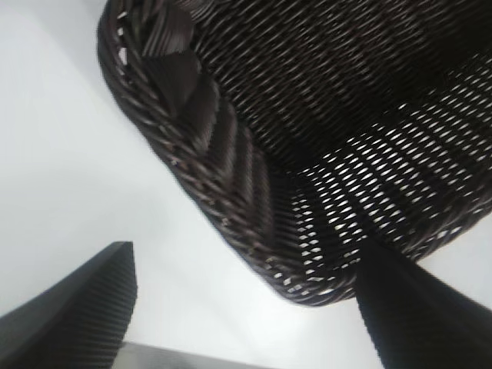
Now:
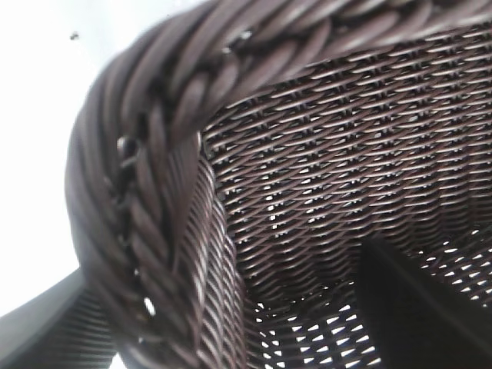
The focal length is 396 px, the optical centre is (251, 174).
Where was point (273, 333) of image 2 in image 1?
[296, 185]
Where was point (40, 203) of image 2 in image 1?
[120, 136]
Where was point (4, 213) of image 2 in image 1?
[103, 148]
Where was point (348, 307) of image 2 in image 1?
[352, 155]
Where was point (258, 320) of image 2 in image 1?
[286, 180]
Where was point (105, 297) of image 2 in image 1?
on the gripper
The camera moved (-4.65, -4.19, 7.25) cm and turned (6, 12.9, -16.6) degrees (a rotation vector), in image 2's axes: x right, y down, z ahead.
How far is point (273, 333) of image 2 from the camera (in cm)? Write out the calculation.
Match in image 1: (296, 185)
Lens distortion: small
With the camera's turn undone = (296, 185) rotated by (-6, -12.9, 16.6) degrees = (196, 226)
Shift in y = 226 - 333 = -107 px
Pixels from centre = 226 - 174 = 52 px
Depth = (focal length · move down - pixels from centre · move ahead) / shift = (396 · (-4.19) - 52 · 7.25) / (-107) = (-1659.24 - 377) / (-107) = -2036.24 / (-107) = 19.0 cm
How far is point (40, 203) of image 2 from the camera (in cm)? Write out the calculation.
Match in image 1: (120, 136)
Lens distortion: small
With the camera's turn undone = (120, 136) rotated by (-6, -12.9, 16.6) degrees = (27, 123)
Shift in y = 123 - 203 = -80 px
Pixels from centre = 123 - 174 = -51 px
Depth = (focal length · move down - pixels from centre · move ahead) / shift = (396 · (-4.19) - (-51) · 7.25) / (-80) = (-1659.24 - (-369.75)) / (-80) = -1289.49 / (-80) = 16.1 cm
